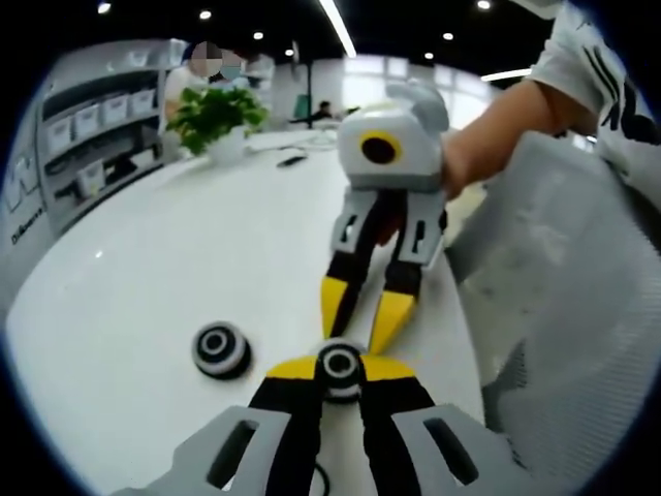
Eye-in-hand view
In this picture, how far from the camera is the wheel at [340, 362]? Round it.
13 cm or so.
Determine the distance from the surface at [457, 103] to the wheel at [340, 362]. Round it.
approx 521 cm
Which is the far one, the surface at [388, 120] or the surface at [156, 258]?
The farther one is the surface at [156, 258].
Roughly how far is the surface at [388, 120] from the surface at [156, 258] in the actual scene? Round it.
Close to 31 cm.
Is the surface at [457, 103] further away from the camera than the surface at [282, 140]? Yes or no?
Yes.
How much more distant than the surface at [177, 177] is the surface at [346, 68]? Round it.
About 284 cm.
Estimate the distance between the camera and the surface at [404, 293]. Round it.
Close to 14 cm.
